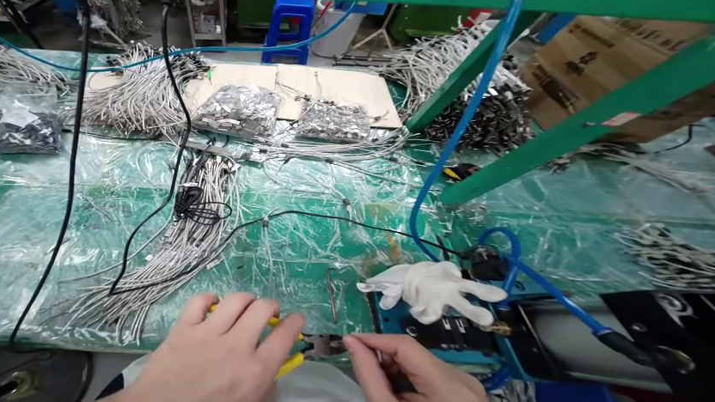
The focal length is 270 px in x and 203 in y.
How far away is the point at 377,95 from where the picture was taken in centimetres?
98.8

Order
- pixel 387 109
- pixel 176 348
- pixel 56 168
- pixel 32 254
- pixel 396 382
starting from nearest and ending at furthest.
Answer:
pixel 176 348 → pixel 396 382 → pixel 32 254 → pixel 56 168 → pixel 387 109

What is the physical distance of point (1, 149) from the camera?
39.9 centimetres

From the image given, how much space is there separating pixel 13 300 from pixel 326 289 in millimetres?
580

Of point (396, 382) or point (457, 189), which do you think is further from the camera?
point (457, 189)

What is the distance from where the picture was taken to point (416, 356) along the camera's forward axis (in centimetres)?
21.5

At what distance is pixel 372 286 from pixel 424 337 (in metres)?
0.146

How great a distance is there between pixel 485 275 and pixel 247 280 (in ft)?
1.182

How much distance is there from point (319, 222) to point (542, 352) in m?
0.387

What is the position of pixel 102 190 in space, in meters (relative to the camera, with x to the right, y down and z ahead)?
(-0.573, -0.032, 0.474)

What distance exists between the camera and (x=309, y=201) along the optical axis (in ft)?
2.126

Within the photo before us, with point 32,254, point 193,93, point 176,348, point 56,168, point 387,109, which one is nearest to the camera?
point 176,348

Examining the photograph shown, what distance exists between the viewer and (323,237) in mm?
601

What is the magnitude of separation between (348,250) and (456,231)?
27.3cm

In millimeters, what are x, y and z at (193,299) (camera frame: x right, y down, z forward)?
(-120, 103, 182)

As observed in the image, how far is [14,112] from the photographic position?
0.410 m

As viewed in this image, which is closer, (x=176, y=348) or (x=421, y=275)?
(x=176, y=348)

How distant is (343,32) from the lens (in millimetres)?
2274

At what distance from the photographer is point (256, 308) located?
199mm

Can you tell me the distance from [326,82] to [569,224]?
33.49 inches

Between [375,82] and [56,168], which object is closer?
[56,168]

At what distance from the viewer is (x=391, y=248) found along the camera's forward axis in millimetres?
646

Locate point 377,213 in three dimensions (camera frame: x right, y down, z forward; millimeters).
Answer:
(38, 40, 697)
